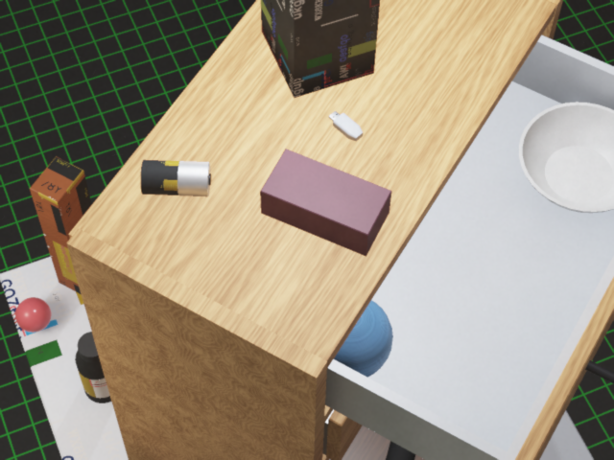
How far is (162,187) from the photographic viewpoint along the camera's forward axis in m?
0.98

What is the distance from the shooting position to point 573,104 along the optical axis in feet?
3.70

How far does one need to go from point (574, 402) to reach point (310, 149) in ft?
4.46

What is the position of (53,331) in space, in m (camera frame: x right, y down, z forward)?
(-0.289, 0.115, 1.508)

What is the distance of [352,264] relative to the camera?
3.185 feet

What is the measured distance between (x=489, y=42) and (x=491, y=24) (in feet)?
0.06

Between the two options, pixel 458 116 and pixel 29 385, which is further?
pixel 29 385

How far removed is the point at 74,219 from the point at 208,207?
0.46 meters

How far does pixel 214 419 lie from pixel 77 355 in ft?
1.13

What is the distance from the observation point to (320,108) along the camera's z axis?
1.04m

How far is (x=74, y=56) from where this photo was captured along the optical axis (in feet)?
8.66

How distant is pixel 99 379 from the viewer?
140.9 centimetres

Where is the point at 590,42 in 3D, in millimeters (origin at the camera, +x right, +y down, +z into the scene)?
(571, -378, 2668)

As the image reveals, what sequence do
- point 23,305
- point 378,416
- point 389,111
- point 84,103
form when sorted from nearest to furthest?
point 378,416 < point 389,111 < point 23,305 < point 84,103

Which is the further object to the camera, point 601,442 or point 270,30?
point 601,442

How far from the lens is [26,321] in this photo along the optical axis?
147.8 centimetres

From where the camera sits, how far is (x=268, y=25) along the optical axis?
105.4 cm

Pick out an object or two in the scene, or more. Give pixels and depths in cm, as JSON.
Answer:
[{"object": "ball", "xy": [33, 314], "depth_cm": 147.7}, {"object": "box", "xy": [60, 213], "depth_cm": 137.9}]
